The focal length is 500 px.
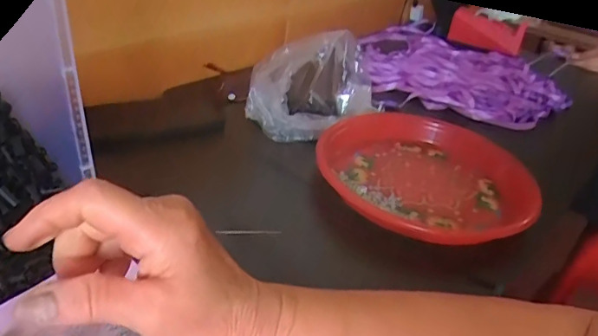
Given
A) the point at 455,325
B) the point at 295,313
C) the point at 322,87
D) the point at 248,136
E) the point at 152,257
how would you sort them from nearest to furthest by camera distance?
the point at 152,257, the point at 295,313, the point at 455,325, the point at 248,136, the point at 322,87

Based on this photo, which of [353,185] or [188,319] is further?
[353,185]

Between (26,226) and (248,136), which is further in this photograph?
(248,136)

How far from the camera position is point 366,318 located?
0.293 m

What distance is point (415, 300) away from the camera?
324 mm

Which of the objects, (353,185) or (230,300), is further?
(353,185)

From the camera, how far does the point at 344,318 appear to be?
0.285m

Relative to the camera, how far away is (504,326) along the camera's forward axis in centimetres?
31.8

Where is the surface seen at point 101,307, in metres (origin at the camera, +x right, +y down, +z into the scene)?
(-0.092, 0.065, 0.231)

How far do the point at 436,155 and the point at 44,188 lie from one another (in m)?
0.425

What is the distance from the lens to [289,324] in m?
0.269

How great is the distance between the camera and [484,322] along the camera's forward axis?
0.316 metres

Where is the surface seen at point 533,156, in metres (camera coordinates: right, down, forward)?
(0.409, -0.020, 0.869)

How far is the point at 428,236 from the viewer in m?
0.462

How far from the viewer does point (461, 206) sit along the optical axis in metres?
0.519

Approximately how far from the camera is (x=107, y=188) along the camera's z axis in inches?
9.34

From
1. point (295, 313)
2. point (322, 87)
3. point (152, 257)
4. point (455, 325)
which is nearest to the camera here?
point (152, 257)

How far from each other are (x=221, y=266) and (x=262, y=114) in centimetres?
35.0

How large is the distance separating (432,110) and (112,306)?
1.977 ft

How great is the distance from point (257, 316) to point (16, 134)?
0.913ft

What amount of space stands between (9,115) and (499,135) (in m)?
0.643

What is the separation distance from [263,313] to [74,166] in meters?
0.212

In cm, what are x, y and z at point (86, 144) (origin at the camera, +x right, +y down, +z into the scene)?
(-16.1, -1.8, 37.6)
